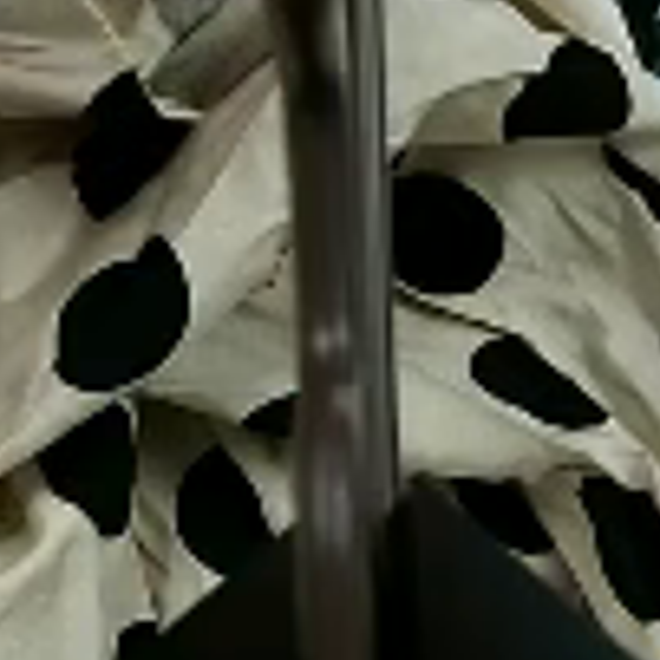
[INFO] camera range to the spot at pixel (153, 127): 10.4 inches
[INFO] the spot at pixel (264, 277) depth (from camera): 9.9 inches
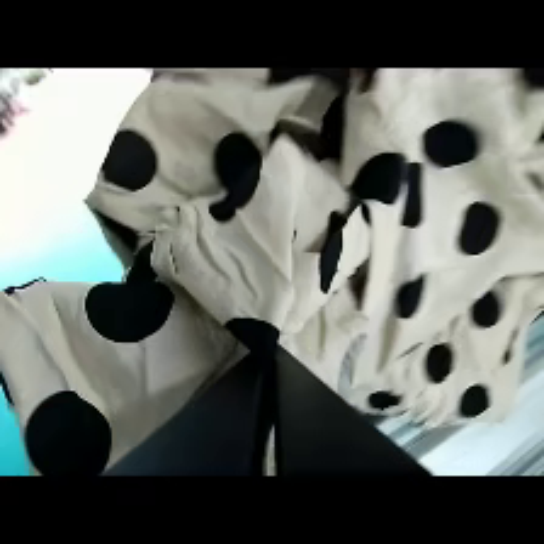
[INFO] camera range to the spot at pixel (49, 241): 8.7 inches
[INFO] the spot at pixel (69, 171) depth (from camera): 8.5 inches
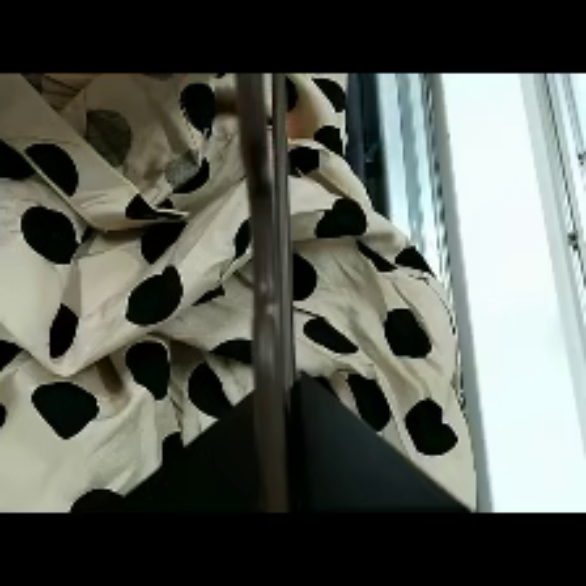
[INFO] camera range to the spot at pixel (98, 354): 9.4 inches
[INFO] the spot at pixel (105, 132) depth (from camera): 11.0 inches
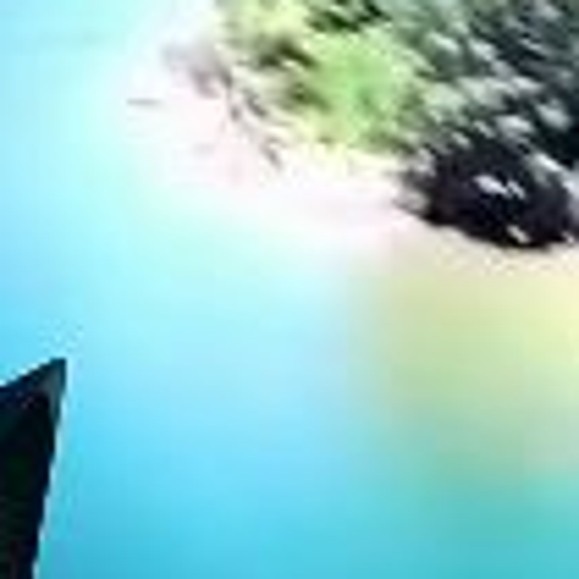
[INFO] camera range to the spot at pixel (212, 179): 11.6 inches
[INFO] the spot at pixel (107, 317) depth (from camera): 12.0 inches
